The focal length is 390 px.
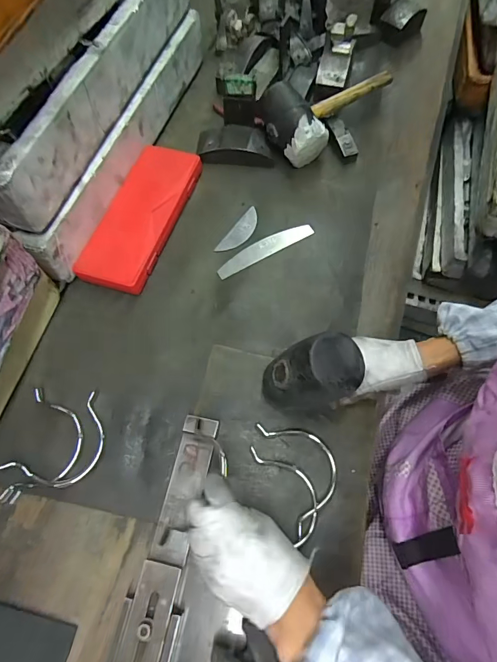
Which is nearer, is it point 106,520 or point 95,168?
point 106,520

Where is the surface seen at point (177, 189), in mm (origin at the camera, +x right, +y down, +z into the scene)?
(-108, -216, 590)

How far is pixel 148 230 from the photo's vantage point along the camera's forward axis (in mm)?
559

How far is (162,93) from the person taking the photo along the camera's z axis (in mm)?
645

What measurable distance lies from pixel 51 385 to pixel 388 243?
509mm

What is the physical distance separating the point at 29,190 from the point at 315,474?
456mm

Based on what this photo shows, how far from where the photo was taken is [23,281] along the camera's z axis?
1.404 feet

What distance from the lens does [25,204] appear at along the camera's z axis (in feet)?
1.43

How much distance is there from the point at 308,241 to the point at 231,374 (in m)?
0.24

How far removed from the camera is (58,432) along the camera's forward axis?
47.0 centimetres

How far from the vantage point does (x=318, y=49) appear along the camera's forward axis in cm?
76.6

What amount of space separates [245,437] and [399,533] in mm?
205

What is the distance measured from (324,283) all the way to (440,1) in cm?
95.2

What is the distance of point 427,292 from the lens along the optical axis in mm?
1215

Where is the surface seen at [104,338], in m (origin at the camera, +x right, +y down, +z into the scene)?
(-0.192, 0.009, 0.519)

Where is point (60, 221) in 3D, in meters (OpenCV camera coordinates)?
(-0.240, -0.141, 0.497)

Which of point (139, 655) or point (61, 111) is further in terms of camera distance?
point (61, 111)

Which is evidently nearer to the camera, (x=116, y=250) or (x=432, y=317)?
(x=116, y=250)

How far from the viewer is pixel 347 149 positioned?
2.084 ft

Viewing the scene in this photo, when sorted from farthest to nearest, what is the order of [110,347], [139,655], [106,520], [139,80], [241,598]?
1. [139,80]
2. [110,347]
3. [106,520]
4. [139,655]
5. [241,598]

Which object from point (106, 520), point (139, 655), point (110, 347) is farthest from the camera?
point (110, 347)

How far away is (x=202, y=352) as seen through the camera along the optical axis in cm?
51.3

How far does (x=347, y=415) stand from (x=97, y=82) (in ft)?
1.72
